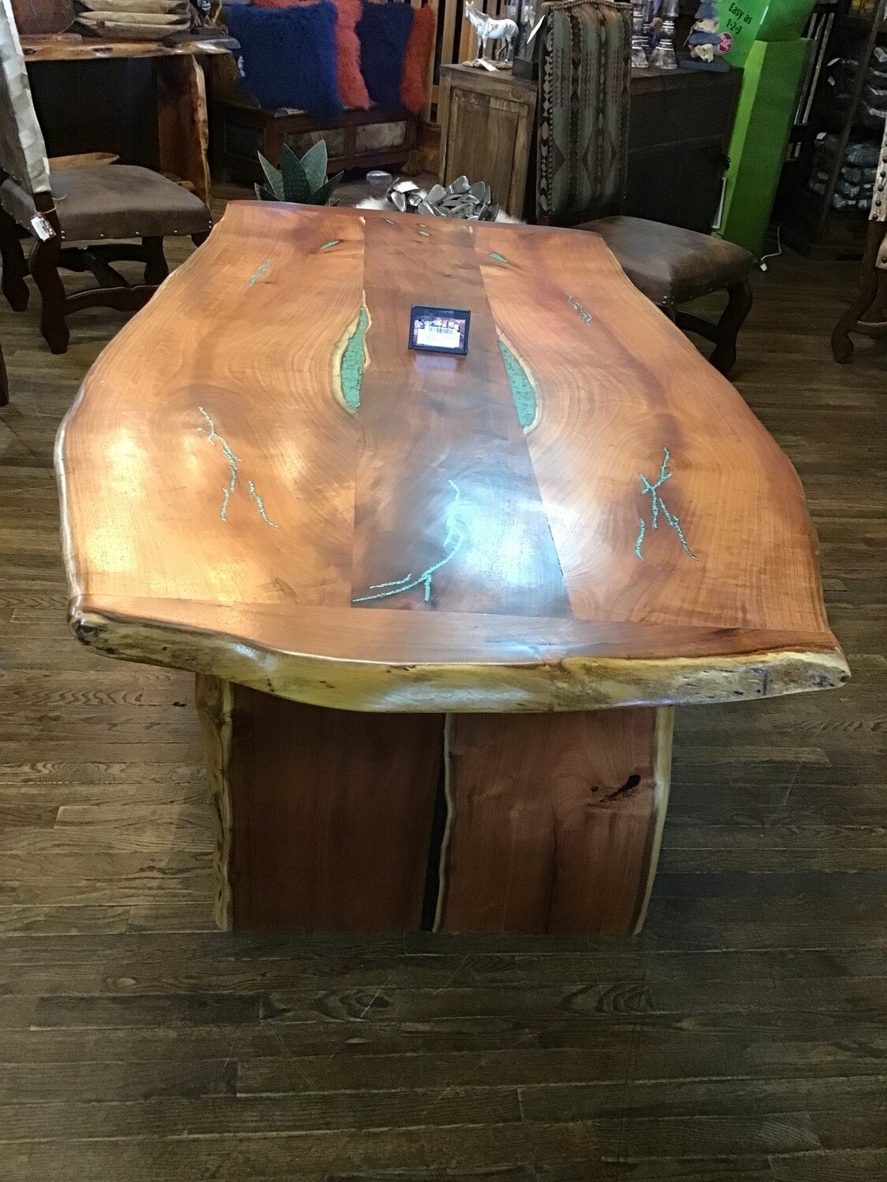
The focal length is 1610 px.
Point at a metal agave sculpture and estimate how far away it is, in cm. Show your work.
Pixel: (298, 177)
Opposite edges: (255, 186), (342, 172)
Size in the image = √((342 − 255)² + (186 − 172)²) = 88 px
Real size ≈ 26.3 cm
Distance = focal length × real size / size in the image = 1610 × 26.3 / 88 = 481.2 cm
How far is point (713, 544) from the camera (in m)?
2.694
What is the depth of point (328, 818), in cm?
296.7
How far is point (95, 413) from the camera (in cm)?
289.1
